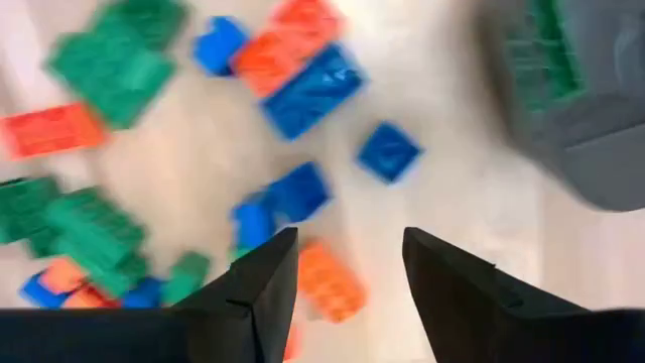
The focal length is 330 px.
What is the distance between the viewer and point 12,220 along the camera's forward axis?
0.255 metres

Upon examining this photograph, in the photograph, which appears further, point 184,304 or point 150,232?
point 150,232

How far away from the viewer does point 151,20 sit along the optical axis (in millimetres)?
214

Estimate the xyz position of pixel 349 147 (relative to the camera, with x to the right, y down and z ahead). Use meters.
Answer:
(0.018, -0.026, 0.238)

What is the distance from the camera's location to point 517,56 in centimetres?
15.6

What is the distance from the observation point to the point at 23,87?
0.249 metres

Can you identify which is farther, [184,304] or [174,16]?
[174,16]

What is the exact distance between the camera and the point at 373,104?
0.228 meters

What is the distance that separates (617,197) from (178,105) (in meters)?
0.269

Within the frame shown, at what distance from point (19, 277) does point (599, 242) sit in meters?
0.493

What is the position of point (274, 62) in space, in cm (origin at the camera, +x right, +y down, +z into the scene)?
(-3.2, -7.7, 20.6)

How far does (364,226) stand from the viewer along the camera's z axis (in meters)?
0.253

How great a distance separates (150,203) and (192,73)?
113 mm

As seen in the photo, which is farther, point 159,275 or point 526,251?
point 159,275

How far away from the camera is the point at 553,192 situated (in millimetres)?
231

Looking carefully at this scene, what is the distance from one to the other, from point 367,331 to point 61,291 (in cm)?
25.3

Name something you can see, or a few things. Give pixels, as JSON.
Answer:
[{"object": "green bin", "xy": [564, 101]}]

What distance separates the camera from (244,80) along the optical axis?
0.233m
